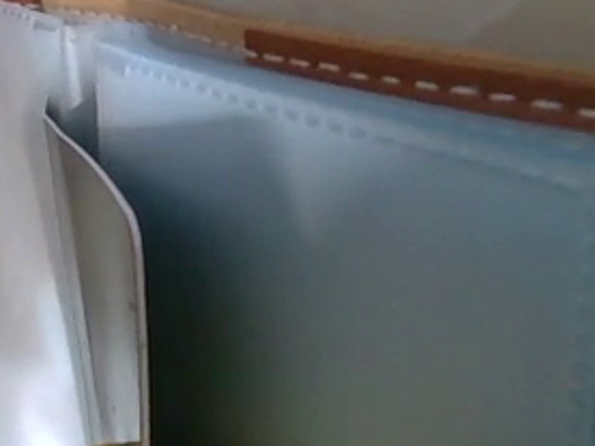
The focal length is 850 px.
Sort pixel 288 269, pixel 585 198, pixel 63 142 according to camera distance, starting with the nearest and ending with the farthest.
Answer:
pixel 585 198, pixel 288 269, pixel 63 142

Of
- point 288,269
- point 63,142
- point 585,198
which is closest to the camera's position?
point 585,198

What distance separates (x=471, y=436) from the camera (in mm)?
76

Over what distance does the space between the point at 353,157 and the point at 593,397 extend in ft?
0.086

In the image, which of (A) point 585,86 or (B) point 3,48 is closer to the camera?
(A) point 585,86

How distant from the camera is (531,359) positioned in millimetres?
71

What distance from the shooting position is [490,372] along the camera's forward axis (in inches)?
2.88

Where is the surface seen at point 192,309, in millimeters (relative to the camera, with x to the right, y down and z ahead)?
(-12, 10, 96)

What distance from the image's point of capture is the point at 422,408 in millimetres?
79

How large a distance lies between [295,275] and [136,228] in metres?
0.018

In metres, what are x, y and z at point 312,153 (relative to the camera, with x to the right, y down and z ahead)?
(0.001, -0.006, 0.079)

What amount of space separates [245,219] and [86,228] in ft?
0.096

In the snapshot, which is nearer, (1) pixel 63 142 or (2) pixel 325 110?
(2) pixel 325 110

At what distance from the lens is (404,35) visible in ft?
0.248

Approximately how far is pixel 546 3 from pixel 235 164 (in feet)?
0.107

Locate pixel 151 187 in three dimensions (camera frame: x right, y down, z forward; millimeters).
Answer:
(-17, -4, 95)

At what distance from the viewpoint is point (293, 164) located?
0.264ft

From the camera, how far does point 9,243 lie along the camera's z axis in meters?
0.128

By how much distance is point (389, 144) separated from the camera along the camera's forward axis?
7.3cm

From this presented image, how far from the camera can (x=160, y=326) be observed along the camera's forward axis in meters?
0.100

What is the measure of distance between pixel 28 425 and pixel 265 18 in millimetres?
90

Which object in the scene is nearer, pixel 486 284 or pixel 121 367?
pixel 486 284
